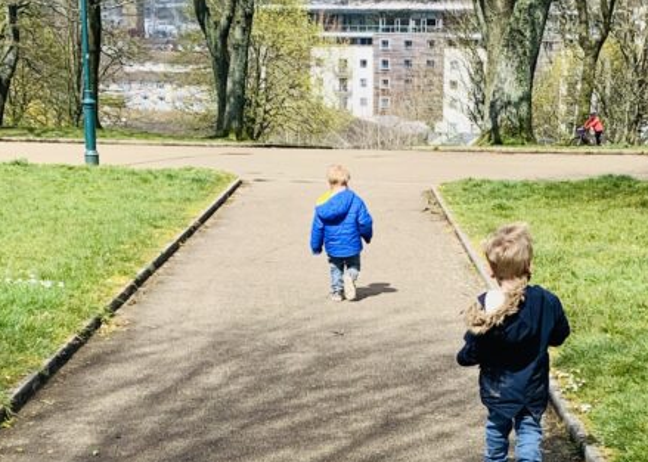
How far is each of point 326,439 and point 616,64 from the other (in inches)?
1820

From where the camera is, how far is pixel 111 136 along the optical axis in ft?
88.8

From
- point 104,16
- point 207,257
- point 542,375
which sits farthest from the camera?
point 104,16

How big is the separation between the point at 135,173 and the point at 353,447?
39.8 feet

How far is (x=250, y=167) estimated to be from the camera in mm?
19828

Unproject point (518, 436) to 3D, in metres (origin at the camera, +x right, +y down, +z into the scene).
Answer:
(0.99, 1.04, 5.24)

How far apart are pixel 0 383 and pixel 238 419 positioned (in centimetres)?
158

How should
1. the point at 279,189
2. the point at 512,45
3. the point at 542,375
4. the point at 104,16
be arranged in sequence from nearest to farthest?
1. the point at 542,375
2. the point at 279,189
3. the point at 512,45
4. the point at 104,16

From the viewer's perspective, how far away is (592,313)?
8188 millimetres

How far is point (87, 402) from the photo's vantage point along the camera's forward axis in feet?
21.9

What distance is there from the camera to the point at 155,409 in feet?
21.4

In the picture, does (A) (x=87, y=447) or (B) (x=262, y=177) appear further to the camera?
(B) (x=262, y=177)

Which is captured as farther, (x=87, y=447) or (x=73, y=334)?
(x=73, y=334)

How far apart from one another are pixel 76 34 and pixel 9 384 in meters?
40.7

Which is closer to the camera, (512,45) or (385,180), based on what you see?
(385,180)

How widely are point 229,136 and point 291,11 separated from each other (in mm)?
21547

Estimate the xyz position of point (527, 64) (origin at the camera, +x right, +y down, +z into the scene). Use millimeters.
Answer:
(5236, -4278, 26644)

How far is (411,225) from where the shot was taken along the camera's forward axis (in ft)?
44.2

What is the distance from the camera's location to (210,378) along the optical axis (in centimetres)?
711

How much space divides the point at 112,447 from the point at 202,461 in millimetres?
573

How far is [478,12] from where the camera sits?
33.0m

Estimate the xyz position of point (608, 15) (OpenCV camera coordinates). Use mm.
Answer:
(9965, -7531, 36131)

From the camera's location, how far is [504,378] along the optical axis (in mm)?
5158
